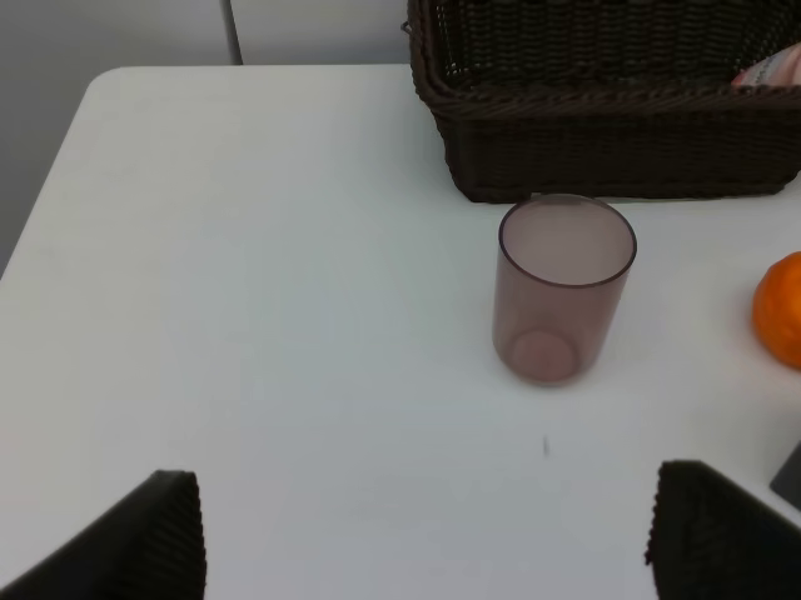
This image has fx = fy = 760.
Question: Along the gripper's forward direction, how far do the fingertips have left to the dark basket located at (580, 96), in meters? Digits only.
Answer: 0.367

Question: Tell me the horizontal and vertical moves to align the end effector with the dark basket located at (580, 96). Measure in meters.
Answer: 0.102 to the right / 0.011 up

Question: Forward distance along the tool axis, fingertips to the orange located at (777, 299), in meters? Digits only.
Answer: 0.297

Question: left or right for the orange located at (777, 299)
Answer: right

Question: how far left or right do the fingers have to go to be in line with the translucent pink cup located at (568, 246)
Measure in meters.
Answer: 0.085 to the right

